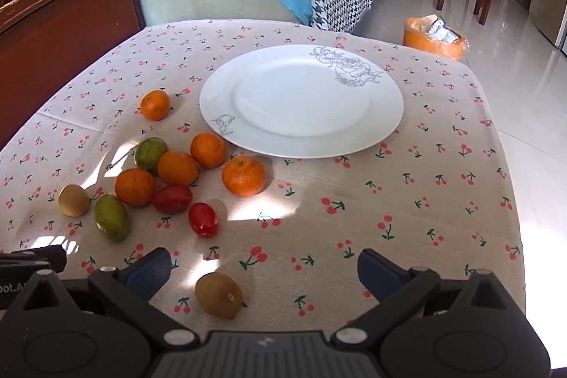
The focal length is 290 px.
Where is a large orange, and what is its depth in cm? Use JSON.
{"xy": [243, 174], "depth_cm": 20.3}
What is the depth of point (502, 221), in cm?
17.8
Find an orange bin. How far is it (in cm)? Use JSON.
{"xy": [414, 39], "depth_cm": 64.4}
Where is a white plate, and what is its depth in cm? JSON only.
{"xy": [283, 101], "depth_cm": 28.5}
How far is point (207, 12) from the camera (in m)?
0.44
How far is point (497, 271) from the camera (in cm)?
15.4
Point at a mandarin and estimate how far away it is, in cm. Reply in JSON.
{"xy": [208, 149], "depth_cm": 22.4}
